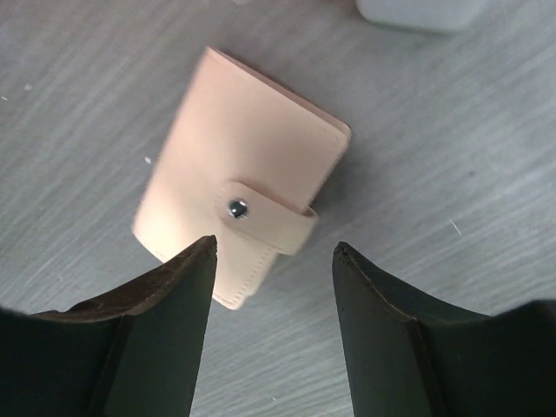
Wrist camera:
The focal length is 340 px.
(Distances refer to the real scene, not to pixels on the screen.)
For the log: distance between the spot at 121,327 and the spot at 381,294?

61 mm

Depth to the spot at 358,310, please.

103 mm

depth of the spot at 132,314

70 mm

